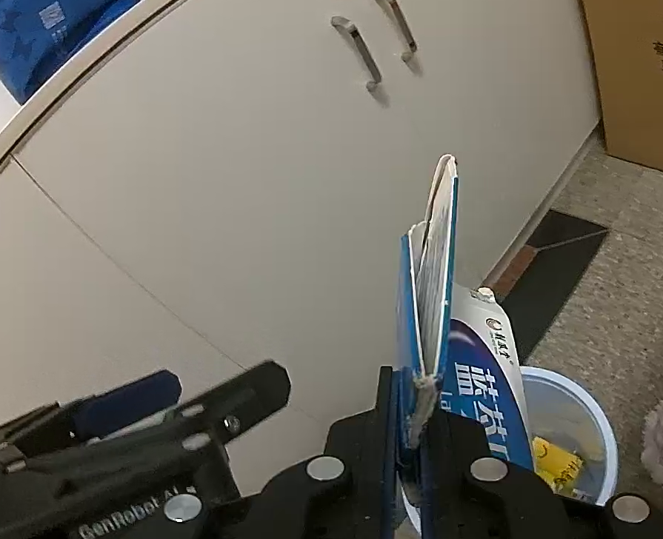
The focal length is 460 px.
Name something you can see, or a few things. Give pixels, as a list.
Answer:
- bin (567,446)

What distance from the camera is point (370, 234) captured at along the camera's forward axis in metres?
0.608

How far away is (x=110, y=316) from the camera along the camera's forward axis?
1.407 ft

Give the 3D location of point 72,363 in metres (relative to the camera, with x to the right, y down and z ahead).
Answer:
(-0.274, 0.097, 0.416)

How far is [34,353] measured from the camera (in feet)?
1.265

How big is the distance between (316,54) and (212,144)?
0.495 ft

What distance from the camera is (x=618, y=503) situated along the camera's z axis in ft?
0.194

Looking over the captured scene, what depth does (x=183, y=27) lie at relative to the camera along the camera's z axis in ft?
1.211

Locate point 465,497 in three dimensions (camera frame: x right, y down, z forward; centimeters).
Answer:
(2.3, 4.2, 7.3)

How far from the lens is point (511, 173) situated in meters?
0.758

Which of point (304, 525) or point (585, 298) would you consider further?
point (585, 298)

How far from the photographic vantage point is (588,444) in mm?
489

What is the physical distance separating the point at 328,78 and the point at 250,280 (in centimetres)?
24.4

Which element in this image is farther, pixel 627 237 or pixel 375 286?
pixel 627 237

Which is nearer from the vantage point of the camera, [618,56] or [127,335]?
[127,335]

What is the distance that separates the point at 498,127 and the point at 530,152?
12.7 cm

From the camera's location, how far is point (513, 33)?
627 millimetres

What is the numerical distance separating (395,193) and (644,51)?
23.22 inches
